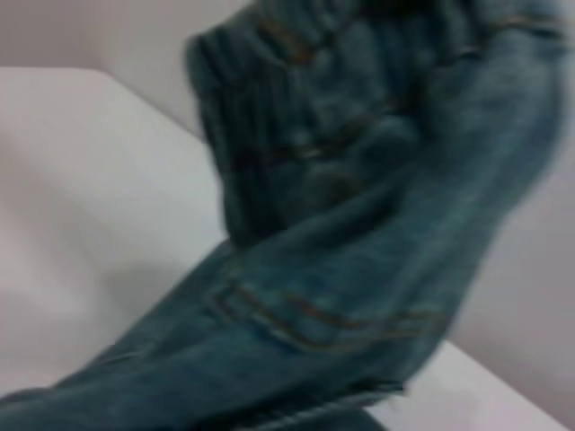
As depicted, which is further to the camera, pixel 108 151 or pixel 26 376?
pixel 108 151

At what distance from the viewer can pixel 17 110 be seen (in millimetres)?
538

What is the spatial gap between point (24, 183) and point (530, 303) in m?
0.383

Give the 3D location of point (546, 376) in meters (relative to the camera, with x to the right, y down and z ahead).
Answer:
(0.174, 0.110, 0.377)

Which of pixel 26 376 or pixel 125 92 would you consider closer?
pixel 26 376

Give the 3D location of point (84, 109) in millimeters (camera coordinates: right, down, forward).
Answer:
(-225, -116, 588)

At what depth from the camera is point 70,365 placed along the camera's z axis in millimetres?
286

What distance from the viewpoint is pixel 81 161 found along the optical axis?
484 mm

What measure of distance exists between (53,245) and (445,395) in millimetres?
275

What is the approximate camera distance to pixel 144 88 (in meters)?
0.646

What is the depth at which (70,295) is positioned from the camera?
0.331m

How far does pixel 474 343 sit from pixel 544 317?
5.9 cm

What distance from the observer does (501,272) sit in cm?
38.4

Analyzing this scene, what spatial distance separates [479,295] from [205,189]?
10.04 inches

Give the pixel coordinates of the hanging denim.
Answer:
(359, 225)

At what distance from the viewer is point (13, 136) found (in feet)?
1.601

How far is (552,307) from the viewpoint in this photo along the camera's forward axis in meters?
0.365

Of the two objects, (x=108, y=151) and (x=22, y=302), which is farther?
(x=108, y=151)
